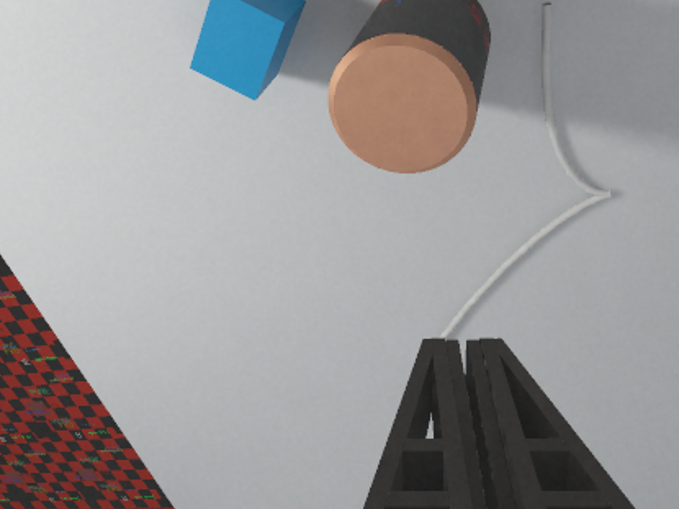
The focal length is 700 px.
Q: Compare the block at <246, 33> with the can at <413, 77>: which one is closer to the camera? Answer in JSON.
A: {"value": "can"}
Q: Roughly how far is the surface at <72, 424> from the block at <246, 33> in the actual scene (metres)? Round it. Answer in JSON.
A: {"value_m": 1.78}
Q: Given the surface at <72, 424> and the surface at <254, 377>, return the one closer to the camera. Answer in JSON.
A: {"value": "surface at <254, 377>"}
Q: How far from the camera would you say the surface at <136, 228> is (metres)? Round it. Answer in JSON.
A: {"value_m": 0.57}
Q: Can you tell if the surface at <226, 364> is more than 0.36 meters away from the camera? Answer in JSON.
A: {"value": true}
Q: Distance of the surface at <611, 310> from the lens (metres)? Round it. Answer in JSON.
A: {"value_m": 0.51}
